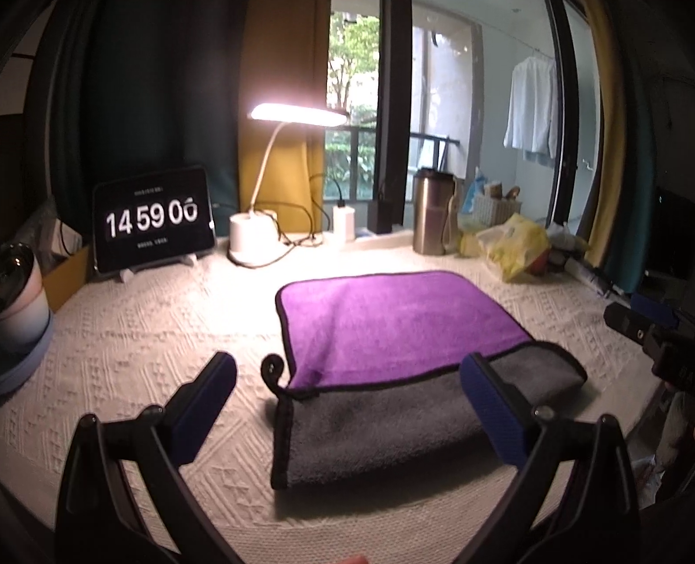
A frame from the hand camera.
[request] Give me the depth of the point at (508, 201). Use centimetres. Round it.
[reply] around 53 cm
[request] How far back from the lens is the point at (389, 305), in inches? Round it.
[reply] around 13 in
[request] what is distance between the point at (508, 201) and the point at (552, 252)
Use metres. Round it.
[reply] around 0.16 m
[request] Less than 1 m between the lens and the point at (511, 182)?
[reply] no
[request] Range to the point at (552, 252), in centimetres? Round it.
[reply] around 46 cm
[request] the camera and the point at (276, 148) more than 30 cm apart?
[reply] yes
